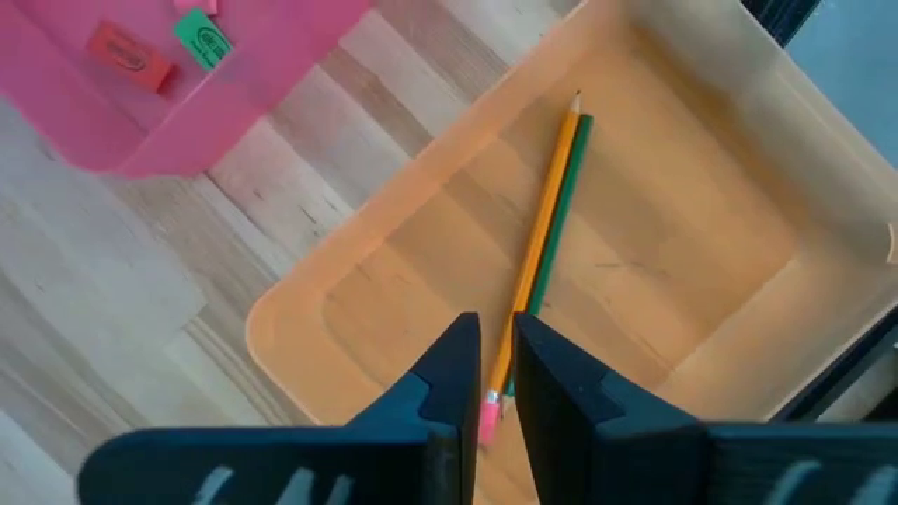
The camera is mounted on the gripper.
If arms enter from the left and right edges of the photo and the nearer arm always does the grasp, should the left arm take the green eraser?

yes

Which word, right or left, makes 'the green eraser is not to the ___ of the gripper' false from the camera's view?

left

